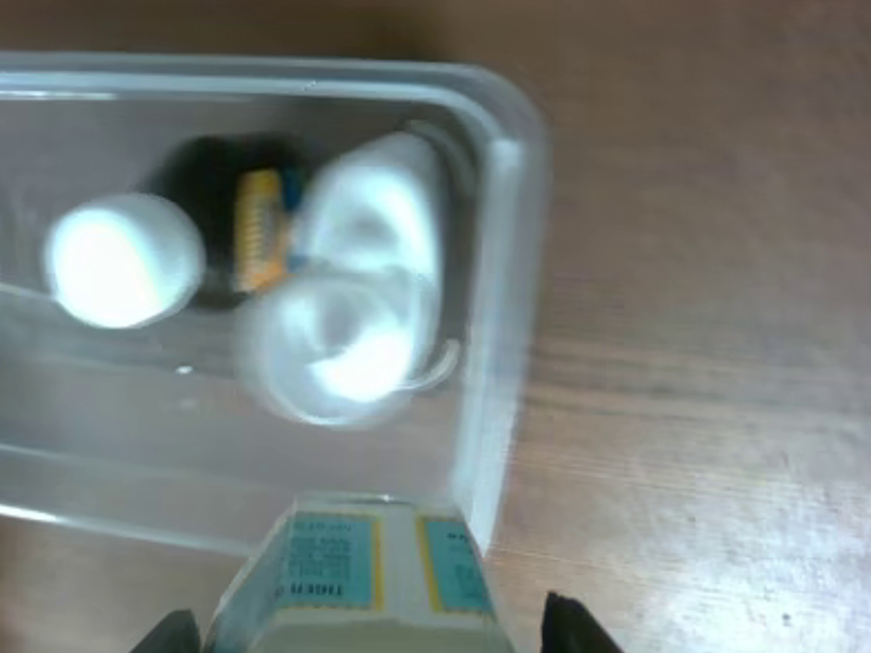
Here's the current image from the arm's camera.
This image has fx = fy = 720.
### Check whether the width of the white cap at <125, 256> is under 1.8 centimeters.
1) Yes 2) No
2

